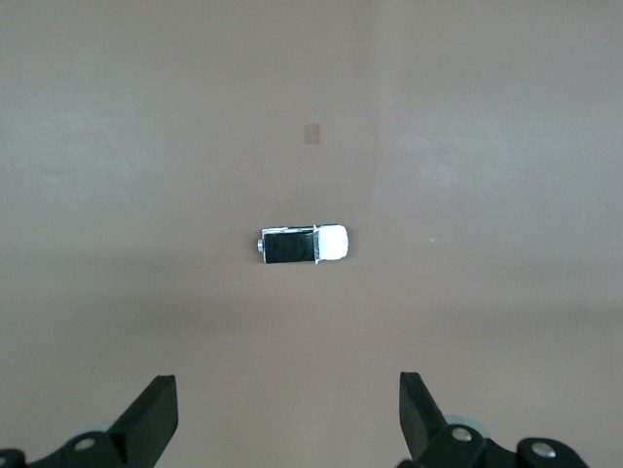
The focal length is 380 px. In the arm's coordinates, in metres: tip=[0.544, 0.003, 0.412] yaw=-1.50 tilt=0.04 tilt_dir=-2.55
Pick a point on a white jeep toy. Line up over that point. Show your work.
White jeep toy: at (304, 245)
Going straight down, the gripper lands at: (302, 249)
Gap right in the image ≈ 0.003 m
Gap up in the image ≈ 0.007 m
Image right, in the arm's axes = (cos(yaw), sin(yaw)) = (cos(-1.50), sin(-1.50)) = (0.071, -0.997)
Image up, in the arm's axes = (-sin(yaw), cos(yaw)) = (0.997, 0.071)
Move = gap right × image right + gap up × image up = 0.003 × (0.071, -0.997) + 0.007 × (0.997, 0.071) = (0.007, -0.002) m
New position = tip + move = (0.544, 0.003) + (0.007, -0.002) = (0.551, 0.001) m
Distance to move = √(0.007² + (-0.002)²) = 0.007 m
Already lined up (within 0.02 m)? 0.007 < 0.02, so yes
